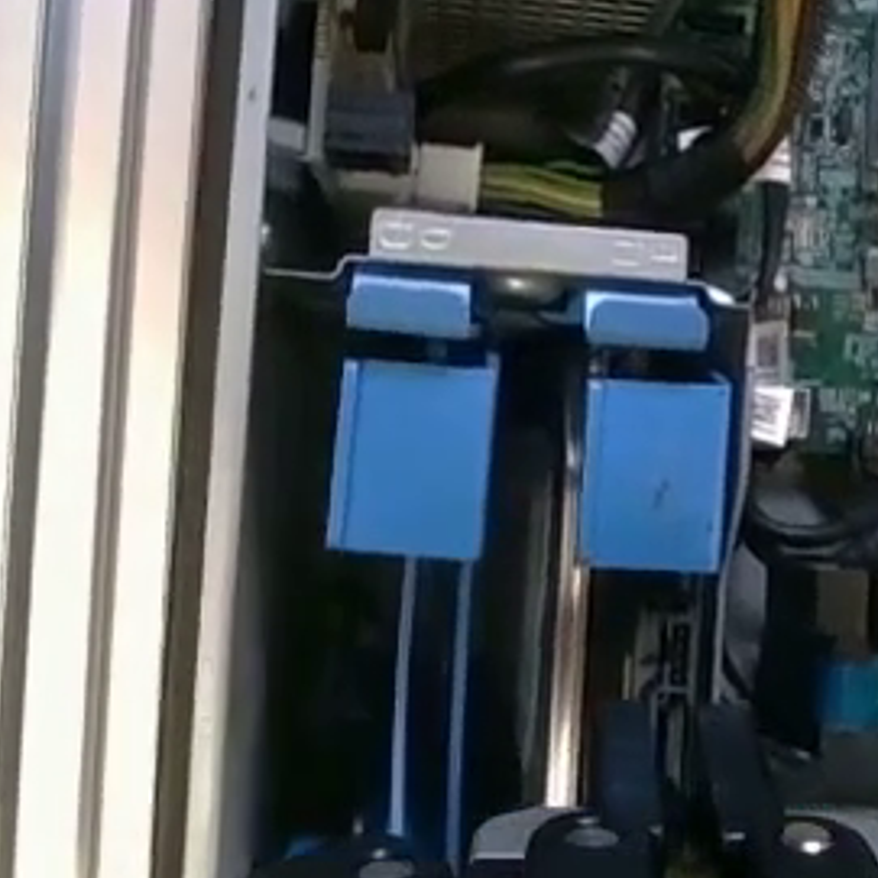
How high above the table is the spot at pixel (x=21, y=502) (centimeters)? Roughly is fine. 0 centimeters
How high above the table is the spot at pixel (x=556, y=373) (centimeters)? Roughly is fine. 14 centimeters
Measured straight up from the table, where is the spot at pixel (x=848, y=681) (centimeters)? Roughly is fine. 9 centimeters
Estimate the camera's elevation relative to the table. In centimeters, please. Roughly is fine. 33 centimeters
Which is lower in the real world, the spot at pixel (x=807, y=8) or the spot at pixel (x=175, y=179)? the spot at pixel (x=175, y=179)
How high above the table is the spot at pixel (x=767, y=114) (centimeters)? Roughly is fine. 9 centimeters
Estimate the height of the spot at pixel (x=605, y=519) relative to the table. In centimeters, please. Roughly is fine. 16 centimeters
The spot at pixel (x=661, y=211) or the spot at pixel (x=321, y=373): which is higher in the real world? the spot at pixel (x=321, y=373)
